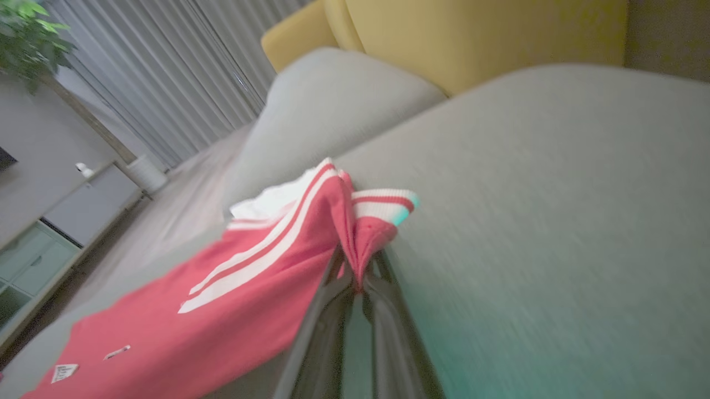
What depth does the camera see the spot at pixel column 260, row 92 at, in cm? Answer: 327.3 cm, roughly.
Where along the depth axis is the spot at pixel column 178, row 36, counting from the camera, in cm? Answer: Roughly 286.8 cm.
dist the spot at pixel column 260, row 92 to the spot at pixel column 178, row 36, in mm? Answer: Estimated: 972 mm.
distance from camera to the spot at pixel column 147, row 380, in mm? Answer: Somewhere near 151 mm.
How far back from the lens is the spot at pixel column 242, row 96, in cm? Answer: The camera is 327.9 cm from the spot at pixel column 242, row 96.
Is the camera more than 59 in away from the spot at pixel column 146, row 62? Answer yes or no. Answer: Yes.
